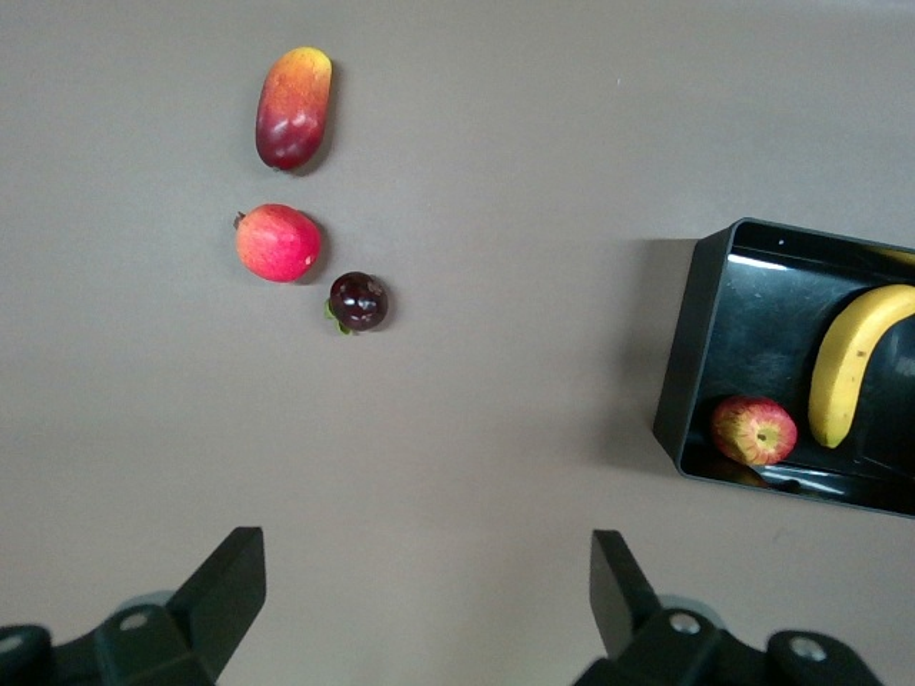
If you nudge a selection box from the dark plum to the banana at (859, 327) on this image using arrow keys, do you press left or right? right
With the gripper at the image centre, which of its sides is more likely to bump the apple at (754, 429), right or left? right
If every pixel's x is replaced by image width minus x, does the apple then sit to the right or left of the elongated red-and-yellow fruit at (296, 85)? left
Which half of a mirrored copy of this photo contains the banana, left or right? left
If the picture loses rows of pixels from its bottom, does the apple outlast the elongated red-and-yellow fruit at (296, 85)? no
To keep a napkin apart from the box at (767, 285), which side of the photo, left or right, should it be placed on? left
